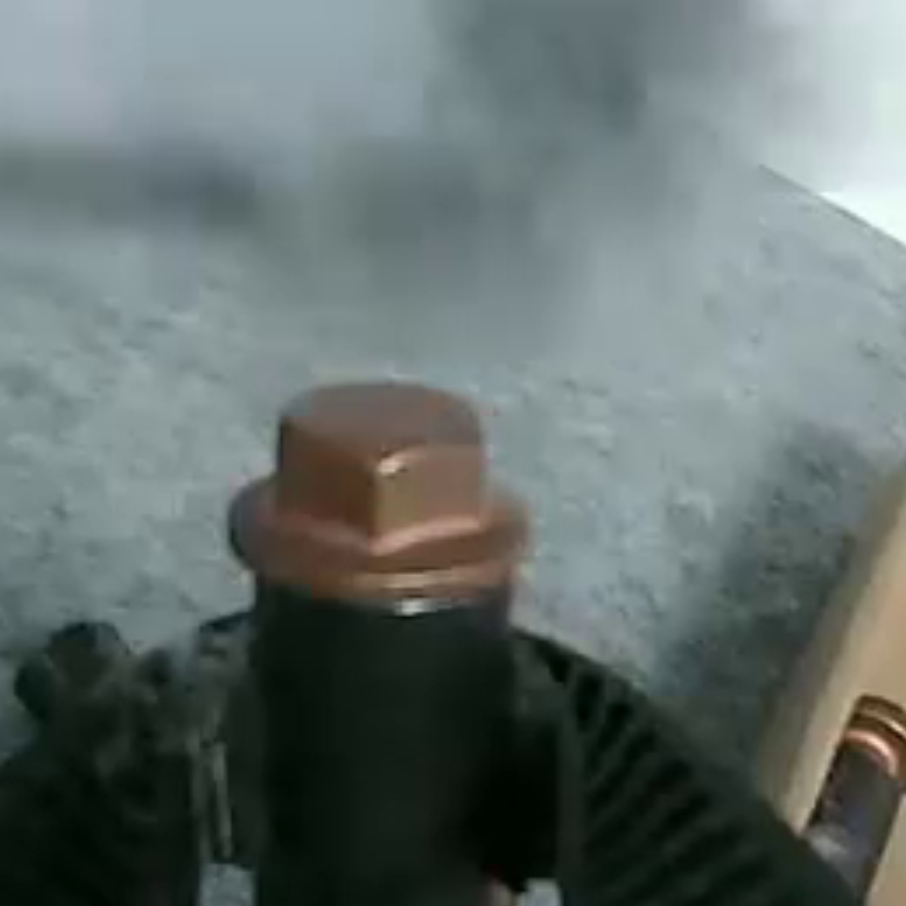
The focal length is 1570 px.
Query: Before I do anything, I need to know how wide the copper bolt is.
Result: I'd estimate 1.7 centimetres.
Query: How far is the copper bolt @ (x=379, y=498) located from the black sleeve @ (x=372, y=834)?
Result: Looks like 2.5 centimetres.
